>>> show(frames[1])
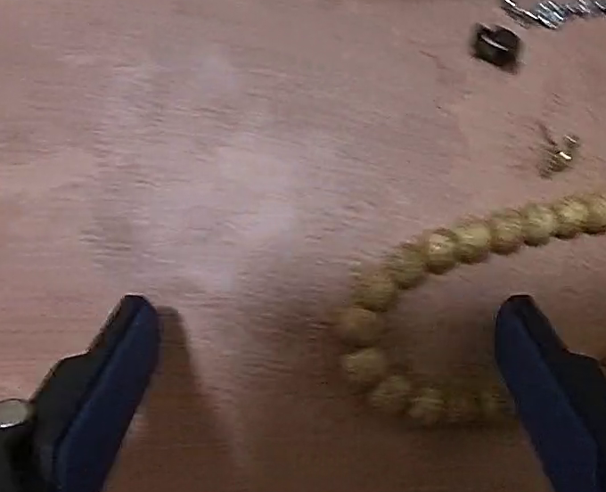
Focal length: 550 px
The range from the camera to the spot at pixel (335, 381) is 125 millimeters.
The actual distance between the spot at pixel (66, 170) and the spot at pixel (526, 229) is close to 117 millimeters.
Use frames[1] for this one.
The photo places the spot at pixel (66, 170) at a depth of 134 millimeters.
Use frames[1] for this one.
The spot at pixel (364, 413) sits 124 millimeters from the camera.
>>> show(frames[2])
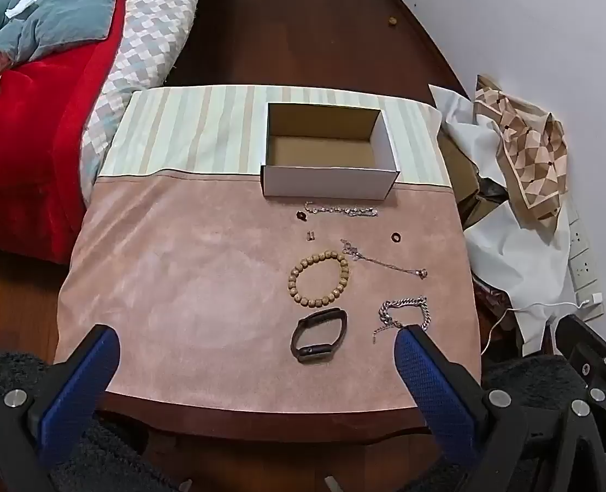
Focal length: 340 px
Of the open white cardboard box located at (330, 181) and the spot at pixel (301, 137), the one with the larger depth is the spot at pixel (301, 137).
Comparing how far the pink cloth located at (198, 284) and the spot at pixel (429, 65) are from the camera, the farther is the spot at pixel (429, 65).
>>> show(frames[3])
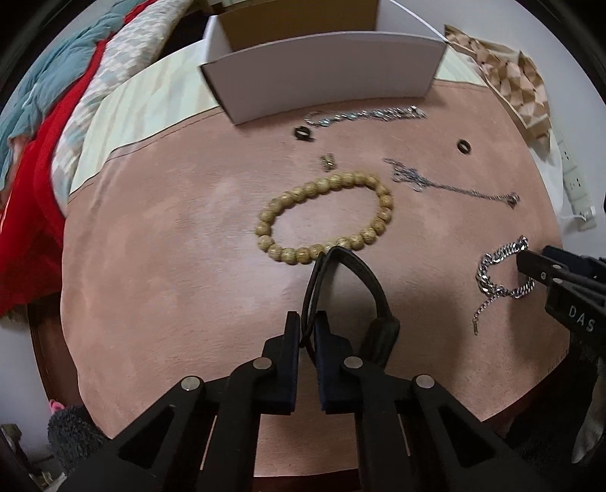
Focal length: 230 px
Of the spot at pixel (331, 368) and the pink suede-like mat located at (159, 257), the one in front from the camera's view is the spot at pixel (331, 368).
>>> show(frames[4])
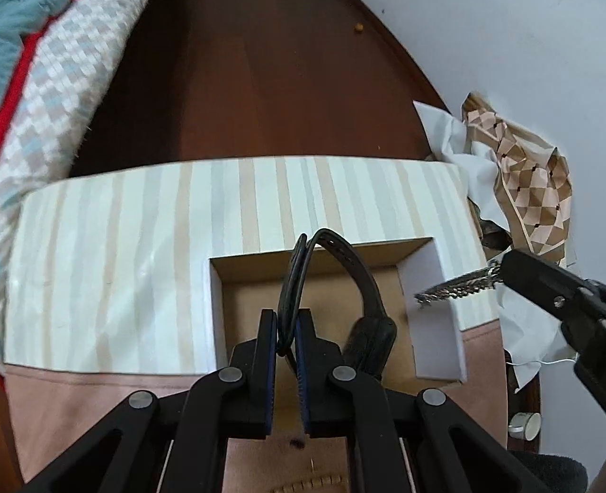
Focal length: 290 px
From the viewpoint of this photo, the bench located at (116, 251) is 236 millimeters away.
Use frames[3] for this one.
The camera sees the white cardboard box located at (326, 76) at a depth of 131 millimeters.
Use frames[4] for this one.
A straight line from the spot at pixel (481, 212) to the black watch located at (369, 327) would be 678 millimeters long.
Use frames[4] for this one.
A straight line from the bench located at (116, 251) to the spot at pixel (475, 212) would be 726 millimeters long.
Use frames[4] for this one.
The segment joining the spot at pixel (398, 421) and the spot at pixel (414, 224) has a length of 260 millimeters.
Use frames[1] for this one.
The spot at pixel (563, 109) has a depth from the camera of 126 millimeters.
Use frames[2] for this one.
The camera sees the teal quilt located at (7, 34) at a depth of 435 millimeters.
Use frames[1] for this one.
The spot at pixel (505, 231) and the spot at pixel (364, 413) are 54 millimeters apart.
